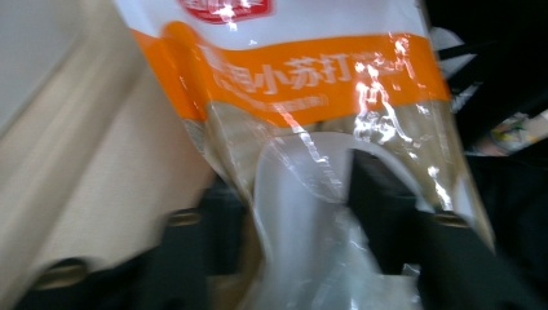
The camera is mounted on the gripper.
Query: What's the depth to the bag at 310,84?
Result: It's 10.2 cm away.
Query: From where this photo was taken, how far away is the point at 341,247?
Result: Estimated at 9.6 cm.
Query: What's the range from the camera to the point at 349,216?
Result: Around 9.9 cm.
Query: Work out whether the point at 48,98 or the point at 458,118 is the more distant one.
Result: It's the point at 458,118.
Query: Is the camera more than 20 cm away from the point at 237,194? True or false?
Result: False.
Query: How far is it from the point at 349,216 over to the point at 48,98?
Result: About 12.9 cm.
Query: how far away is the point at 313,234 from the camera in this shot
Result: It's about 9.6 cm away.
